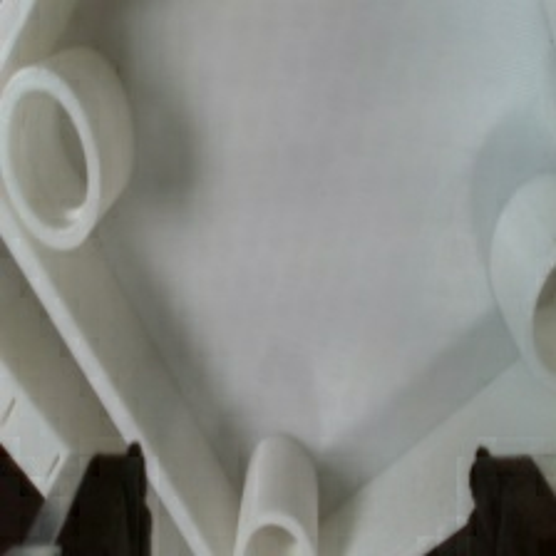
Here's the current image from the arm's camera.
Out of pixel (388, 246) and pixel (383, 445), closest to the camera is pixel (388, 246).
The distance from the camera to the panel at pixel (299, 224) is fifteen centimetres.
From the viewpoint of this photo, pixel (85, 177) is fourteen centimetres away.
